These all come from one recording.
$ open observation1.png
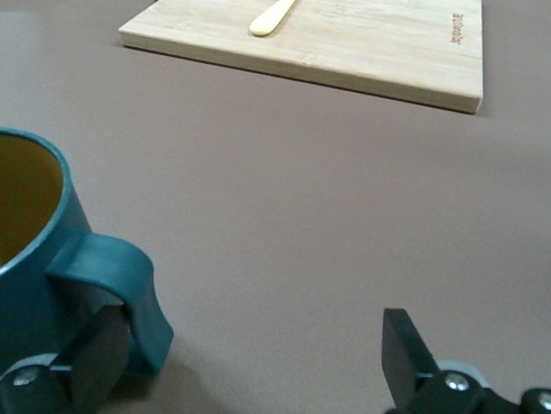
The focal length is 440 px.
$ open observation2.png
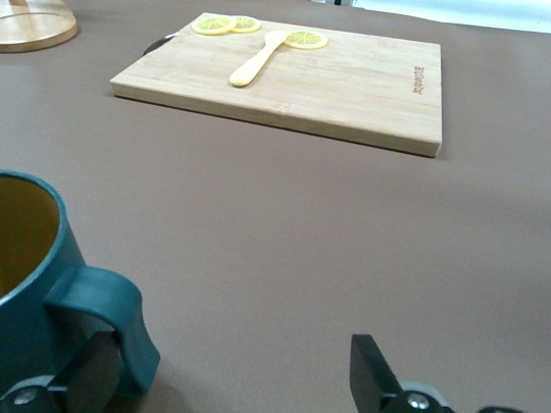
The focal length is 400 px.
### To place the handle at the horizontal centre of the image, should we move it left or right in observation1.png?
right

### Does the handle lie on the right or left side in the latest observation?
left

